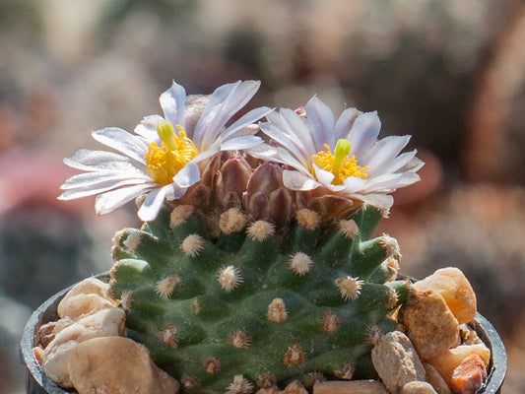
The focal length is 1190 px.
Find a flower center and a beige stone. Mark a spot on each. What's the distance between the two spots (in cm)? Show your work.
Flower center: pixel (169, 153), depth ≈ 13.3 cm
Beige stone: pixel (77, 337), depth ≈ 13.3 cm
Difference in the image plane ≈ 2.3 cm
Depth difference = 13.3 - 13.3 = 0.0 cm
Straight-line distance = sqrt(difference in the image plane^2 + depth difference^2) = sqrt(2.3^2 + 0.0^2) = 2.3 cm
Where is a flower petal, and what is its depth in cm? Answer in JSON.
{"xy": [100, 187], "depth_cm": 13.1}
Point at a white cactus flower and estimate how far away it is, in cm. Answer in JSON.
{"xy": [164, 150], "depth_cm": 13.6}
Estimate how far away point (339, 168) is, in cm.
13.3
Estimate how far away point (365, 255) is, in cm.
13.4
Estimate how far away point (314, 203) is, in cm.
13.3
